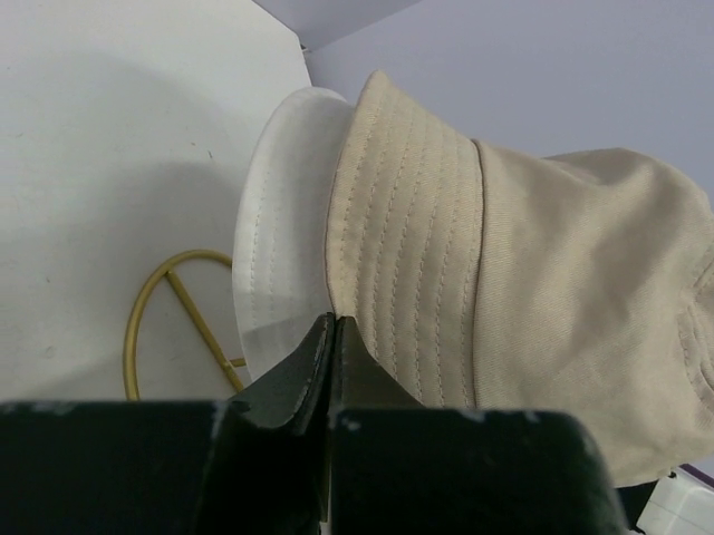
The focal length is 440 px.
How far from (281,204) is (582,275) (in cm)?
11.0

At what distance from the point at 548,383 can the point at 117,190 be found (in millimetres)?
219

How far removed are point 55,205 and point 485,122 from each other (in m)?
0.498

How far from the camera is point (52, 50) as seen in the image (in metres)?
0.210

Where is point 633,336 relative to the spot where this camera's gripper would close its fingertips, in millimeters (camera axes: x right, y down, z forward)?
(103, 5, 3)

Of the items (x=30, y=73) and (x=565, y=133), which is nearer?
(x=30, y=73)

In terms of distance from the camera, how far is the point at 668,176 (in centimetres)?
17.2

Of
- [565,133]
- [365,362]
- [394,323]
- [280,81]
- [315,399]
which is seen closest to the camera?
[315,399]

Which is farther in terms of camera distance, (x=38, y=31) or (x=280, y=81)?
(x=280, y=81)

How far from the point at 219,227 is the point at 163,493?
285 millimetres

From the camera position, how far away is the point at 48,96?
202 mm

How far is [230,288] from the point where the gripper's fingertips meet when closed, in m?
0.164

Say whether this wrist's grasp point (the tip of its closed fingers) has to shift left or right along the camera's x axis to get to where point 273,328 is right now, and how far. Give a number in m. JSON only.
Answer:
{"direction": "left", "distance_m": 0.021}

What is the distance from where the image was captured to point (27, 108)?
0.191m

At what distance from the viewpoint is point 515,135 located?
54.9cm

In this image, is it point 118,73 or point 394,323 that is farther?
point 118,73

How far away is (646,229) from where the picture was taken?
0.163 meters

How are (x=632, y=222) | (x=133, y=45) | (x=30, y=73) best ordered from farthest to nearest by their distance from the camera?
(x=133, y=45)
(x=30, y=73)
(x=632, y=222)

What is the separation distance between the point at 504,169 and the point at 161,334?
0.186 m

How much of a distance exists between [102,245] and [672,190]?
24.9 centimetres

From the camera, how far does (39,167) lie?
0.622ft

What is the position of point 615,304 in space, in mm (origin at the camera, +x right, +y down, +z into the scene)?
(93, 12, 155)

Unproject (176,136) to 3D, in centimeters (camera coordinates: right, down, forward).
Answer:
(-11.4, -8.7, 28.0)

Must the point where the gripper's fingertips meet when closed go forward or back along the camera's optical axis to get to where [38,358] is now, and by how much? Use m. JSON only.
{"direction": "forward", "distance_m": 0.022}

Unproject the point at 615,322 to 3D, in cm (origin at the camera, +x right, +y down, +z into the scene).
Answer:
(9.2, 1.8, 15.3)

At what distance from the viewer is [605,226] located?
16.2cm

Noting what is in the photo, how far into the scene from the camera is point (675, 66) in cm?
48.8
